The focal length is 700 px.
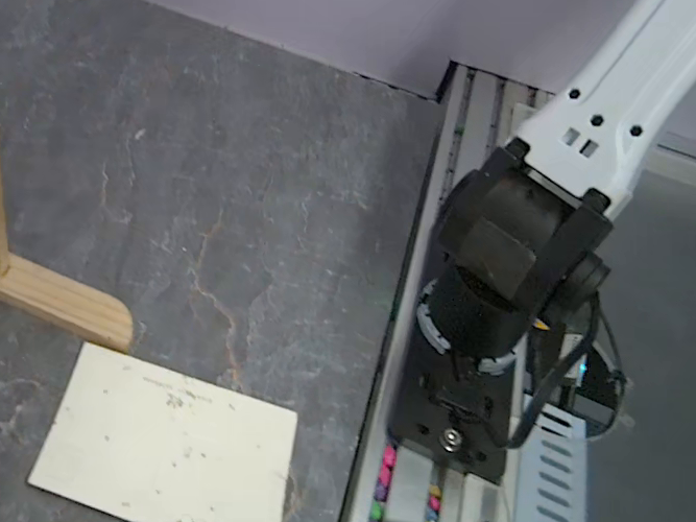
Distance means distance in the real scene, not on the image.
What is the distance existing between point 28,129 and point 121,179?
0.095 m

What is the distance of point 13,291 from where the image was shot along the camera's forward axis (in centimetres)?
43.5

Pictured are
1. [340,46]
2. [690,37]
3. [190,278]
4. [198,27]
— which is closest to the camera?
[690,37]

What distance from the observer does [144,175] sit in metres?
0.547

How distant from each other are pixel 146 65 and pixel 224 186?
159 millimetres

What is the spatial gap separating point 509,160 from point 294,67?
314 millimetres

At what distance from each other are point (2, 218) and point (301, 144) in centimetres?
28.5

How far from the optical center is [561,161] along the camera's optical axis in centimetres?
41.9

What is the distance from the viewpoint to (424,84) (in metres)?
0.784

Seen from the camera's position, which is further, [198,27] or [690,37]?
[198,27]

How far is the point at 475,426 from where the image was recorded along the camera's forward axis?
49.8cm

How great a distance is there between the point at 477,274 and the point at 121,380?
21.9 cm

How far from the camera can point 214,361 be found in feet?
1.538

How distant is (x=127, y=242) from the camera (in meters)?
0.502

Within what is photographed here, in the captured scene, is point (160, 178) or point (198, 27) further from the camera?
point (198, 27)

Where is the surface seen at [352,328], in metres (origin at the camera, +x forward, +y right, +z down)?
(0.523, -0.003, 0.042)

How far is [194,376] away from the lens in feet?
1.504

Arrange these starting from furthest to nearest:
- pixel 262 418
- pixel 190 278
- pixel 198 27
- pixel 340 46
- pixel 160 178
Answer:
pixel 340 46 > pixel 198 27 > pixel 160 178 > pixel 190 278 > pixel 262 418

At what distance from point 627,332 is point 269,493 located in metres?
0.301

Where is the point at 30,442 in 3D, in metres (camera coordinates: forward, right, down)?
(0.395, -0.186, 0.102)

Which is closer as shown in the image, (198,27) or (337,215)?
(337,215)

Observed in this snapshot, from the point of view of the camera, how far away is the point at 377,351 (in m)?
0.518

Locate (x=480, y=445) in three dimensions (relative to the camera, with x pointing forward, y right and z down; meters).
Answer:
(0.491, 0.072, 0.103)
